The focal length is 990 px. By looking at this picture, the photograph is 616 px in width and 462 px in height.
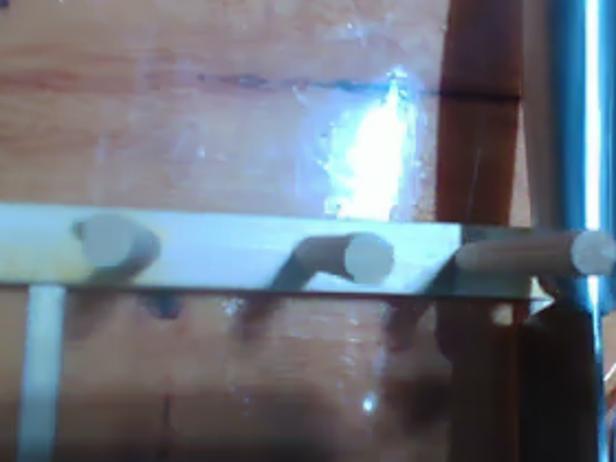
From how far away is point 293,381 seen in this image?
272 mm

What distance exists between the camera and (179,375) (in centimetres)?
27.0

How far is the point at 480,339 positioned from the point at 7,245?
0.418 feet

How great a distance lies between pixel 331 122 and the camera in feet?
0.91

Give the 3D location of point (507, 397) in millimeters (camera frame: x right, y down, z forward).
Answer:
(57, 47, 278)

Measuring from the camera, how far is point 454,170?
11.02 inches

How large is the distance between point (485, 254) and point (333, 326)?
0.07 m

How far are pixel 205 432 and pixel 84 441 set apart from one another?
0.03 metres

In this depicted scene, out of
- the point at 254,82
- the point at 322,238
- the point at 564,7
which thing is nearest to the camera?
the point at 564,7

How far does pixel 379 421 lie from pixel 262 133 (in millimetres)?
86

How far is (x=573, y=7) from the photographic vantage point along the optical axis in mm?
210

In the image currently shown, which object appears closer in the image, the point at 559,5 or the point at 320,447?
the point at 559,5

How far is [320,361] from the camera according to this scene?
0.893ft

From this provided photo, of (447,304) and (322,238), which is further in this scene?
(447,304)

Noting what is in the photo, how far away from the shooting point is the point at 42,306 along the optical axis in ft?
0.85

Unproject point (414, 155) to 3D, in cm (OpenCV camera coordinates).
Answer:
(3.0, -2.1, 27.9)

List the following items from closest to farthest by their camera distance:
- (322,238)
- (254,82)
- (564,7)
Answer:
(564,7), (322,238), (254,82)

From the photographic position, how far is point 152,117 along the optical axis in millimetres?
273

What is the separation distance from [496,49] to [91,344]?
138 millimetres

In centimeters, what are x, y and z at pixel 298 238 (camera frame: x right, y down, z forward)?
(-0.3, 0.2, 25.8)

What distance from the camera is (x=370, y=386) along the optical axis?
273 mm

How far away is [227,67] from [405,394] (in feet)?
0.34
